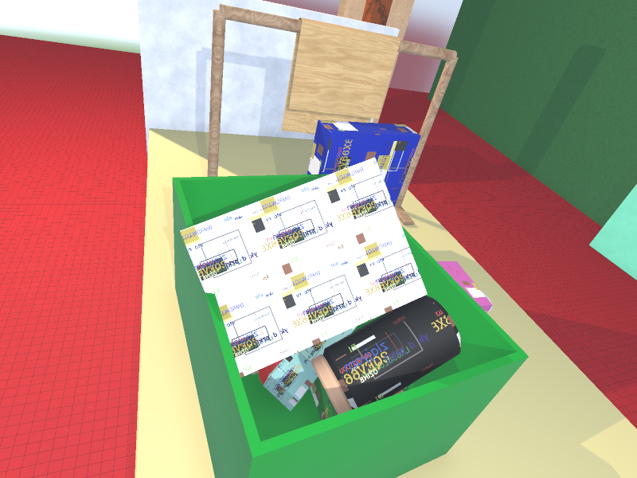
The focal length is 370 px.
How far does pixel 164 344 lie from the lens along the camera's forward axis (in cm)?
56.8

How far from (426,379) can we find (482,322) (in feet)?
0.475

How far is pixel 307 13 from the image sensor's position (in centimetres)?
110.5

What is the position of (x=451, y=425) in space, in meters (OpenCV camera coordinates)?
(0.155, 0.216, 0.435)

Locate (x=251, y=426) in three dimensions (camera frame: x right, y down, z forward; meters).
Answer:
(-0.050, 0.139, 0.278)

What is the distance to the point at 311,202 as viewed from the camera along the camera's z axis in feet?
1.283

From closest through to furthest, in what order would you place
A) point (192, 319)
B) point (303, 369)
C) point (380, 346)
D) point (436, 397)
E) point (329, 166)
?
1. point (436, 397)
2. point (380, 346)
3. point (303, 369)
4. point (192, 319)
5. point (329, 166)

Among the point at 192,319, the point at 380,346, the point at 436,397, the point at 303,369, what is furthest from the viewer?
the point at 192,319

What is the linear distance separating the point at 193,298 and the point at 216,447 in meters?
0.166

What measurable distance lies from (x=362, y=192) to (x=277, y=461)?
0.259 metres

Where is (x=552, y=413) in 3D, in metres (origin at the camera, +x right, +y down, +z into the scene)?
(0.381, 0.285, 0.610)

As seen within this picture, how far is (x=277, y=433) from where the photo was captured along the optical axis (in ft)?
1.615

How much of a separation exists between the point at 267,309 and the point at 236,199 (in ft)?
0.855

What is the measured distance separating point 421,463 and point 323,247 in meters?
0.330

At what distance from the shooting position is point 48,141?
7.307ft

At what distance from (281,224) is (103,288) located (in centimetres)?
132.7

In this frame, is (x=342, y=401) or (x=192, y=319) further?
(x=192, y=319)

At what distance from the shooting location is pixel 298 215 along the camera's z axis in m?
0.389

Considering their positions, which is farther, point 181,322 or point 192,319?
point 181,322

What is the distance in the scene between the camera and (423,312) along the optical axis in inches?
15.36

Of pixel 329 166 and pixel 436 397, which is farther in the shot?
pixel 329 166

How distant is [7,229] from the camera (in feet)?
5.201

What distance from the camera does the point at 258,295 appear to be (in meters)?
0.382
